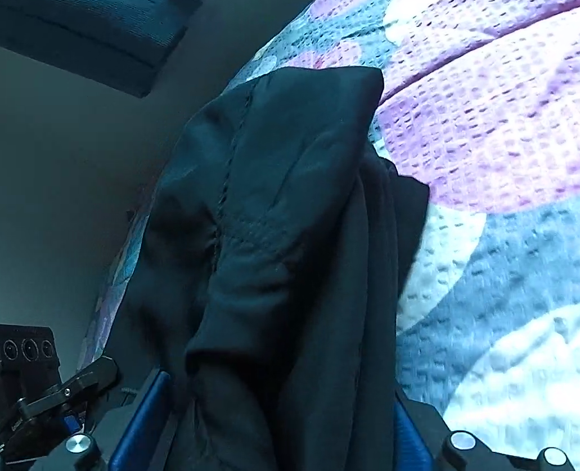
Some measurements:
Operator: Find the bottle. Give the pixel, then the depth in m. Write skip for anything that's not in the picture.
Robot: skip
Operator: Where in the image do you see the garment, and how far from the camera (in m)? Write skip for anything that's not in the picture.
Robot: <284, 256>, 0.10 m
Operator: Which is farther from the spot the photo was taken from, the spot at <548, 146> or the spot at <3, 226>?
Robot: spot at <3, 226>
